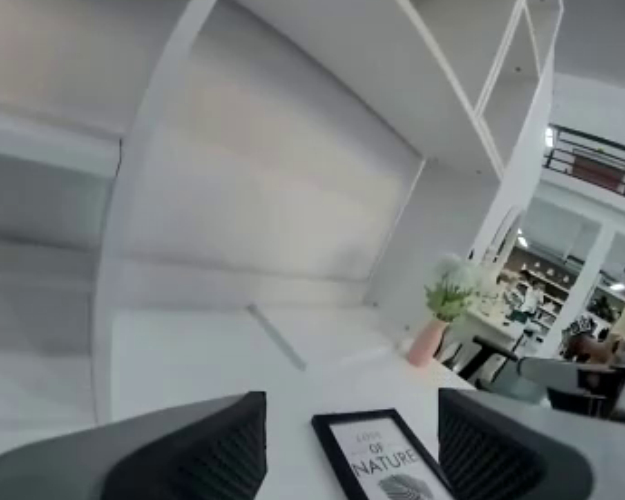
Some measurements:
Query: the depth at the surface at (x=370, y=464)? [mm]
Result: 276 mm
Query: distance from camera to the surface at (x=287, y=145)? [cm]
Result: 50.1 cm
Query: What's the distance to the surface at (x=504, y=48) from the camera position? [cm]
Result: 35.8 cm
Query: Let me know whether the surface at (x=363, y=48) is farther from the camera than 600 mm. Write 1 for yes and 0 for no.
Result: 0
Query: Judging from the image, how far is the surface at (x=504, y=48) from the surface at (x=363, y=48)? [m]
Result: 0.282 m
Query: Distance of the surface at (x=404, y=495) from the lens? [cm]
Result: 23.8 cm
